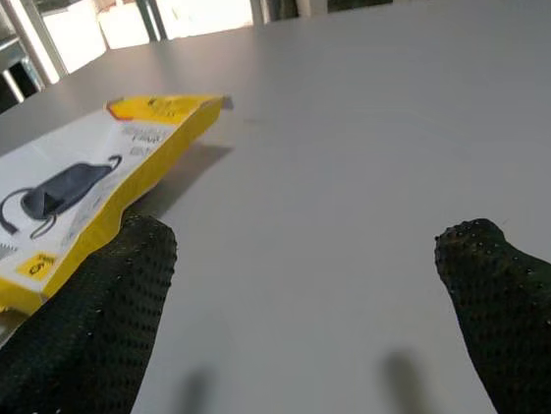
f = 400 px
1. Work out whether point column 477, row 221 or the package located at column 67, row 201 is the more distant one.
the package located at column 67, row 201
